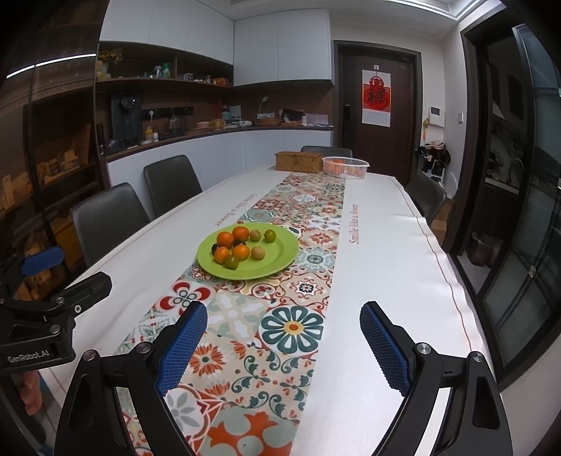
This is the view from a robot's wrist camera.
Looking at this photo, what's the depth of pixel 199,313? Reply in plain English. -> The depth is 0.10 m.
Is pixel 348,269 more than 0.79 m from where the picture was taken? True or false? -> false
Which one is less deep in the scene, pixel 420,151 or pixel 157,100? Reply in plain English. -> Closer: pixel 157,100
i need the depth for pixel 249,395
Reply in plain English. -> Maybe 0.21 m.
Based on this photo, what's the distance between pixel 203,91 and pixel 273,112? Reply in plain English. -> Roughly 0.82 m in a straight line.
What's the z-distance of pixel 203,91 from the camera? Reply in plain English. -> Its depth is about 1.74 m.
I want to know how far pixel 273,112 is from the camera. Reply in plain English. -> Around 2.10 m.
